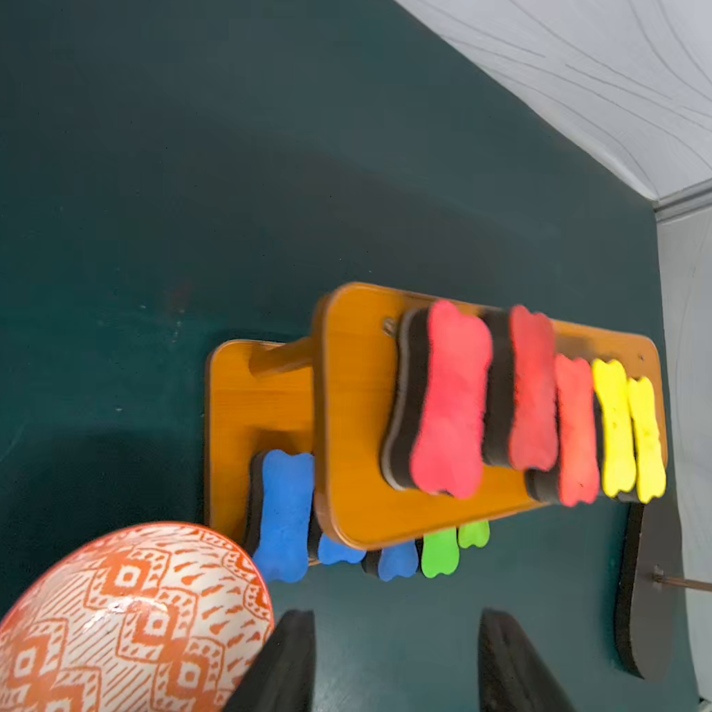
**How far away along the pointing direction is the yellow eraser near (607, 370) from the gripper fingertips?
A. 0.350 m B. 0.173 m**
B. 0.173 m

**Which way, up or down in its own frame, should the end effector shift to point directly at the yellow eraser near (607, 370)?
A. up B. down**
B. down

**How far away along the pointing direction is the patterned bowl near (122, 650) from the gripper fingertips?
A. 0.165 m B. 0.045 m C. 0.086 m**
C. 0.086 m

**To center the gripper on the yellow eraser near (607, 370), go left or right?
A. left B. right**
B. right

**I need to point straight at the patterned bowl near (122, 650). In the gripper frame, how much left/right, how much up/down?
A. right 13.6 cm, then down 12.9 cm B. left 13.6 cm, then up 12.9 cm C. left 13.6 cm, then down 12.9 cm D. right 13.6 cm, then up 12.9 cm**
C. left 13.6 cm, then down 12.9 cm

